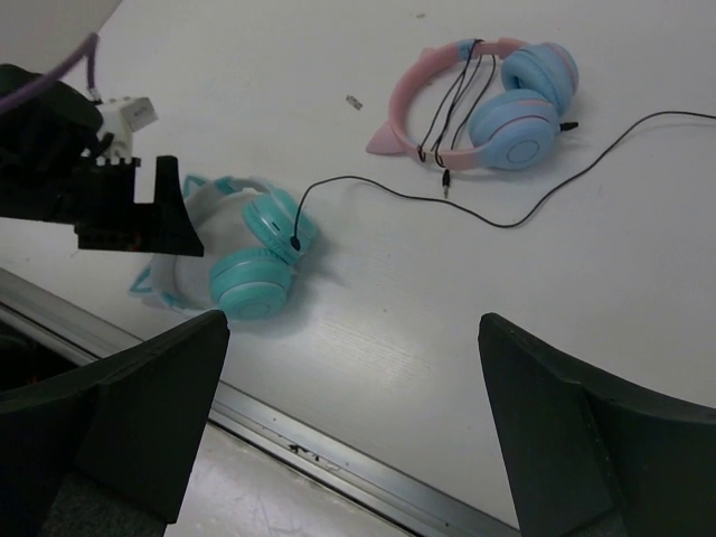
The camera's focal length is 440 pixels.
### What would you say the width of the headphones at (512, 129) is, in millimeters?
Best guess: 201 millimeters.

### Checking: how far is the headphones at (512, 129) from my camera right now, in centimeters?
About 43.1 centimeters.

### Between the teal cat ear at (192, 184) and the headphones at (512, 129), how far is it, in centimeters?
Around 39.1 centimeters.

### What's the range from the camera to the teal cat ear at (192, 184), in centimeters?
The camera is 56.2 centimeters from the teal cat ear at (192, 184).

